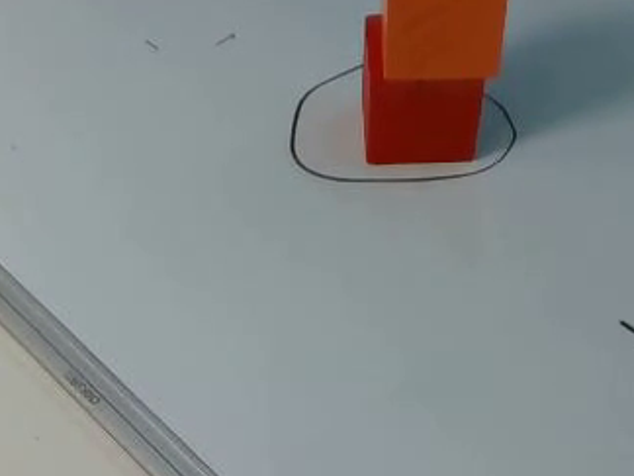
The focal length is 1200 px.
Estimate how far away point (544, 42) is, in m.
0.624
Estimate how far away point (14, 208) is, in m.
0.568
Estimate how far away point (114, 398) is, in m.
0.492
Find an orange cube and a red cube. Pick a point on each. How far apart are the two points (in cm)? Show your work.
Orange cube: pixel (445, 10), depth ≈ 49.8 cm
Red cube: pixel (419, 122), depth ≈ 54.7 cm
Gap across the image ≈ 3.7 cm
Depth gap = 54.7 - 49.8 = 4.9 cm
Straight-line distance = √(gap across the image² + depth gap²) = √(3.7² + 4.9²) = 6.1 cm
